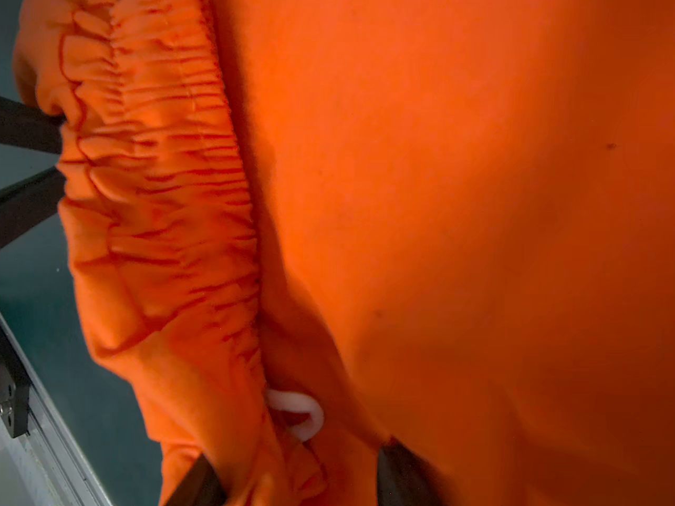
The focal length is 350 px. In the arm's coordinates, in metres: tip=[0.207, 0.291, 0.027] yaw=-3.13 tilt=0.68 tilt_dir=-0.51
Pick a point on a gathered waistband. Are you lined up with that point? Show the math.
Gathered waistband: at (164, 148)
Where the gripper would land if lowered vertically: (289, 472)
Gap right in the picture ≈ -0.036 m
Gap up in the picture ≈ 0.080 m
Picture right, in the arm's axes = (cos(yaw), sin(yaw)) = (cos(-3.13), sin(-3.13)) = (-1.000, -0.012)
Picture up, in the arm's axes = (-sin(yaw), cos(yaw)) = (0.012, -1.000)
Move = gap right × picture right + gap up × picture up = -0.036 × (-1.000, -0.012) + 0.080 × (0.012, -1.000) = (0.037, -0.080) m
New position = tip + move = (0.207, 0.291) + (0.037, -0.080) = (0.244, 0.211) m
Length of the move = √(0.037² + (-0.080)²) = 0.088 m
Lined up (within 0.02 m)? 0.088 ≥ 0.02, so no
